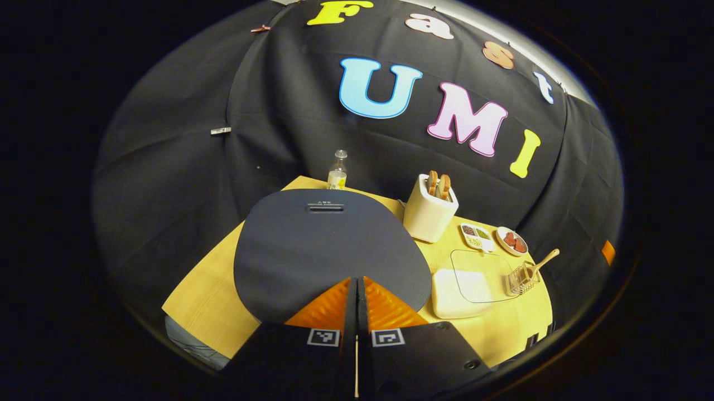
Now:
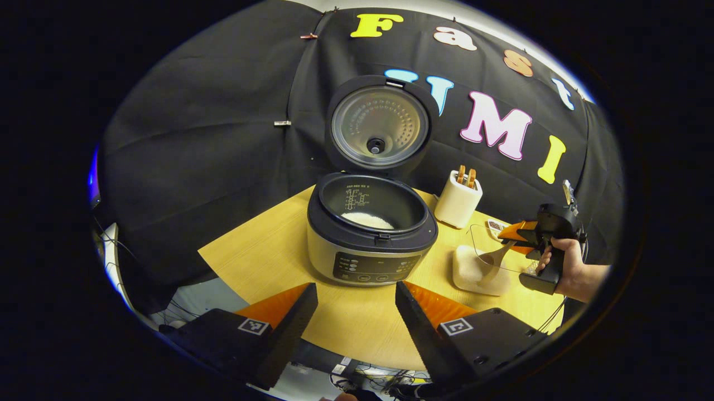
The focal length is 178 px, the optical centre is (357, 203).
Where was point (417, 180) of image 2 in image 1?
[378, 183]
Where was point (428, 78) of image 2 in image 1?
[393, 67]
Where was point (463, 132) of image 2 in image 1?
[430, 128]
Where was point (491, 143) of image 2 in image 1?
[461, 140]
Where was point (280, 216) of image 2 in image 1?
[226, 260]
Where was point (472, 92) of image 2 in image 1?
[443, 83]
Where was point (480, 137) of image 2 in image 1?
[450, 133]
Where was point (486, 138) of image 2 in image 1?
[456, 134]
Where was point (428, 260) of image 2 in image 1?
hidden
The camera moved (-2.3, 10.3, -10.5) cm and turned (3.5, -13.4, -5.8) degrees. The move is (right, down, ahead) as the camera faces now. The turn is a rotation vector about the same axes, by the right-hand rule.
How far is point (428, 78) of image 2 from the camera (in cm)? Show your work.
In image 1: (393, 67)
Lens distortion: too large to triangulate
Depth ≈ 59.0 cm
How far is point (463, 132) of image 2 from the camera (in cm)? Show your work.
In image 1: (430, 128)
Lens distortion: too large to triangulate
Depth ≈ 65.9 cm
